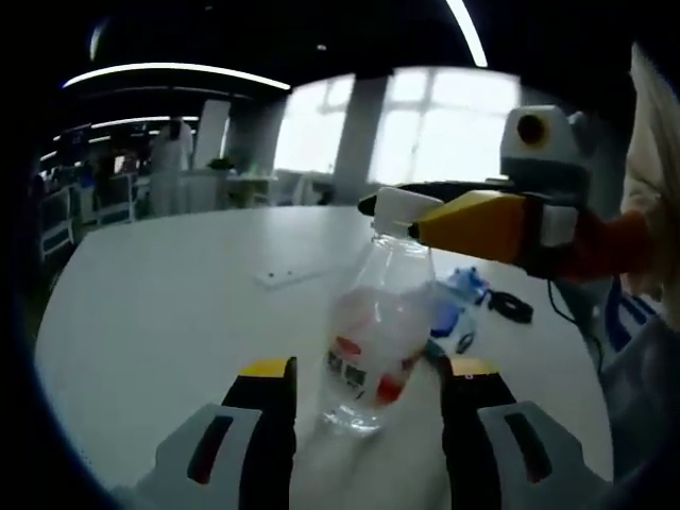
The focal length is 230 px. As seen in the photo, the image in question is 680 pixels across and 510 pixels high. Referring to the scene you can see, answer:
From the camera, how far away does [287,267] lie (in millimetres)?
405

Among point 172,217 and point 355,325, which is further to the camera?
point 172,217

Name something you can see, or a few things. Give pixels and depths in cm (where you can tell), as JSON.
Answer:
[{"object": "black coiled cable", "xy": [510, 304]}, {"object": "white power strip", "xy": [285, 276], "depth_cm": 37.0}, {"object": "red-and-white label", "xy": [377, 340], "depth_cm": 9.9}, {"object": "round white table", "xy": [159, 308]}]

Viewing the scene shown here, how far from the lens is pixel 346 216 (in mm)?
991

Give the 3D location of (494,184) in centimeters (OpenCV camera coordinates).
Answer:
(10.1, -5.9, 14.2)

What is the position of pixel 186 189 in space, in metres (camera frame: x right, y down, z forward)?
(-0.846, -0.352, 0.806)

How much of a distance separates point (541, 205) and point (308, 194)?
3.103 meters

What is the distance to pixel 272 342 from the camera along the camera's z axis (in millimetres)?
223

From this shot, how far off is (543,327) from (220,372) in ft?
1.809

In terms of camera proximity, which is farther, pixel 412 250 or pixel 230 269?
pixel 230 269

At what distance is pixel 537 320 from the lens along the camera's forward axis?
375 millimetres

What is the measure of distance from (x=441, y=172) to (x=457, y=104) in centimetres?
91.3

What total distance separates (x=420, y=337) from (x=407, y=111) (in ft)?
9.943

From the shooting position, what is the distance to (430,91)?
2121mm

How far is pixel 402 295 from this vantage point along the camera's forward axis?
96 millimetres

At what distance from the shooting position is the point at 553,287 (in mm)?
642

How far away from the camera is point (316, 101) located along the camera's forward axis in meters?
3.106
